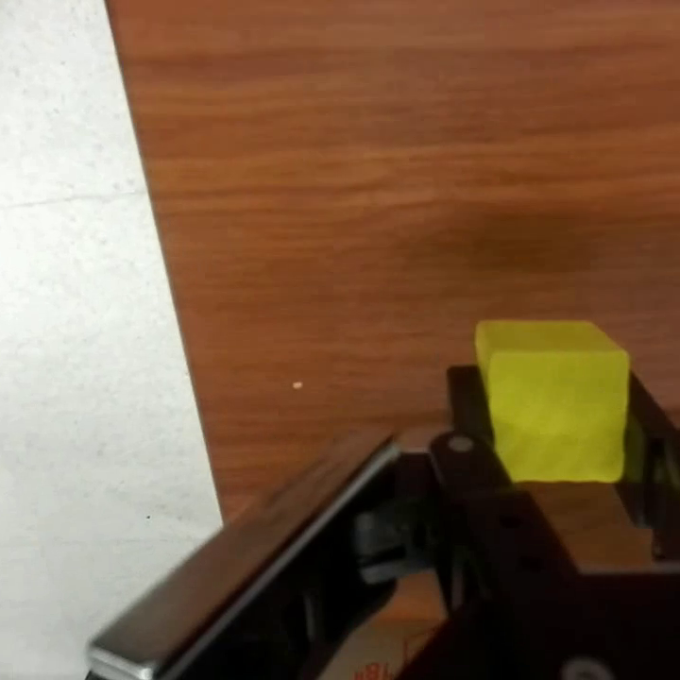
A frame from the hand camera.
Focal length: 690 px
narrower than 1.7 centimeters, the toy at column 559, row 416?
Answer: No
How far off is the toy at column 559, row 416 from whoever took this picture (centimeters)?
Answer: 14.3 centimeters
